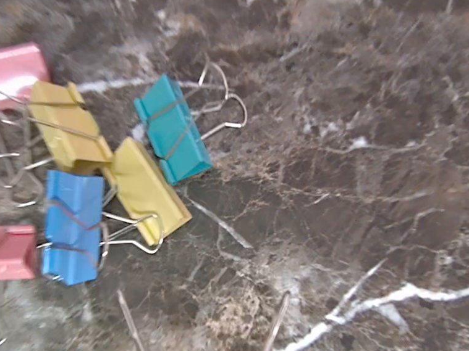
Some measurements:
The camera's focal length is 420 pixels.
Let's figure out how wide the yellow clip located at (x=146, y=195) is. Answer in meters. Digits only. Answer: 0.027
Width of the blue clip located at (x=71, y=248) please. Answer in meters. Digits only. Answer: 0.029
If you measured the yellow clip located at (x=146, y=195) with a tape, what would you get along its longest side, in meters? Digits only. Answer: 0.051
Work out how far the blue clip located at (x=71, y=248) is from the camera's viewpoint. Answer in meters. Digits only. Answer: 0.204
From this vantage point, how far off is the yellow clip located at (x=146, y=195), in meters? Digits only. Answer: 0.223
